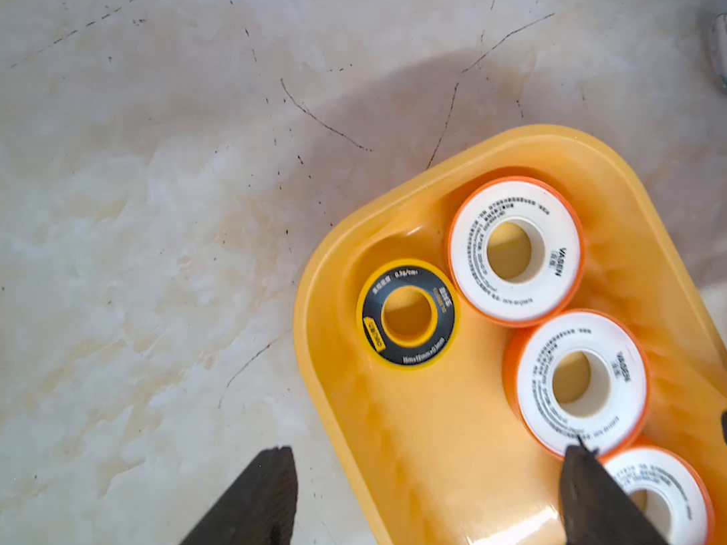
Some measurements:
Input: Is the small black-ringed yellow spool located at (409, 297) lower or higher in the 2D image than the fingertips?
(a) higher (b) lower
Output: a
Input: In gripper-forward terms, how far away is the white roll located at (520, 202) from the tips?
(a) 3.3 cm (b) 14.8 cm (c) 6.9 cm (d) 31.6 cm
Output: b
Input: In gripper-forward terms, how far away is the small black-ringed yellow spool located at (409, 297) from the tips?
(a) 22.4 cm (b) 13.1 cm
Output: b
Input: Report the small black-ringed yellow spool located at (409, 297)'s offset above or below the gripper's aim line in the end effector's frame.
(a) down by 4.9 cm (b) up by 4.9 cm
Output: a
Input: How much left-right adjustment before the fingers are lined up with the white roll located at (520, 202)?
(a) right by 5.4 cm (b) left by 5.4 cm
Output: a
